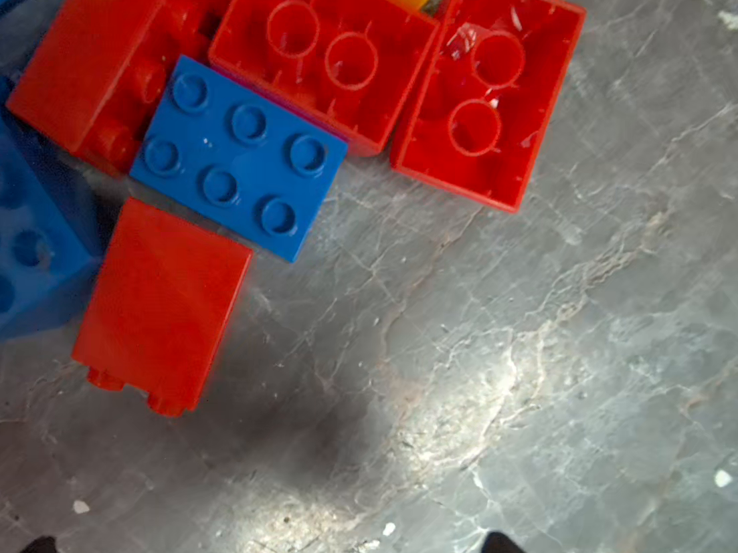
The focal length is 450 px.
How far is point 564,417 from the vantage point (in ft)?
0.495

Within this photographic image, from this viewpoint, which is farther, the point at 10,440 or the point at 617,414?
the point at 617,414

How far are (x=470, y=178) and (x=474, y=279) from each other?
3.2cm

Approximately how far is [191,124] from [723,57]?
0.154m

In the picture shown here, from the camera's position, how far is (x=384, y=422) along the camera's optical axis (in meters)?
0.139

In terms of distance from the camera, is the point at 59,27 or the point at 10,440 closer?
the point at 59,27

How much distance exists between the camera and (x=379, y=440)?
0.139 m

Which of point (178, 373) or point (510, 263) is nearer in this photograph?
point (178, 373)

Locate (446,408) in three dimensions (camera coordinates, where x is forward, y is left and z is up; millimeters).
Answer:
(143, -22, -38)

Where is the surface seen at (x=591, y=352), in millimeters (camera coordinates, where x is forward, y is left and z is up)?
(152, -64, -22)

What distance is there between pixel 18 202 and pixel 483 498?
0.485ft

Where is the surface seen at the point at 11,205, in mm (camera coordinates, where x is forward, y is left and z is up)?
(83, 76, 15)

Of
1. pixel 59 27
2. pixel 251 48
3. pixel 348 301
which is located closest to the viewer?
pixel 59 27

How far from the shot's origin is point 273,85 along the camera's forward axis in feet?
0.374

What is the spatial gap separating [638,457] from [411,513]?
7.1 centimetres

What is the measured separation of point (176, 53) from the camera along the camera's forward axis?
0.353 feet

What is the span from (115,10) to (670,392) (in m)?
0.181

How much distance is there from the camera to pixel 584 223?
15.1 centimetres

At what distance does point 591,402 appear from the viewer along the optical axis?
152 mm

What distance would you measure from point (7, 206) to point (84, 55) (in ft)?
0.121

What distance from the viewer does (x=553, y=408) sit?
0.492 ft

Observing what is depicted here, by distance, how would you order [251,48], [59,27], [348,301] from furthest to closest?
[348,301]
[251,48]
[59,27]

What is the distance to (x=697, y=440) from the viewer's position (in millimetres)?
159
